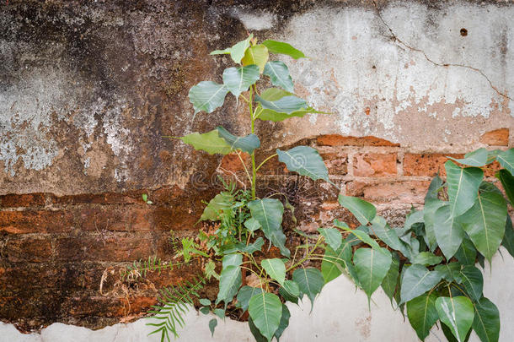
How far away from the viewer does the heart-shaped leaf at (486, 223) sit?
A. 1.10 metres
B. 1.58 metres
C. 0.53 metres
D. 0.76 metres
A.
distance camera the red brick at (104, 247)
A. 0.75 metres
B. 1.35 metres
B.
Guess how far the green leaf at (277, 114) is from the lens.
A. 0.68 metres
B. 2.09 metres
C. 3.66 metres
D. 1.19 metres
D.
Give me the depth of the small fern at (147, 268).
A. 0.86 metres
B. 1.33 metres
B.
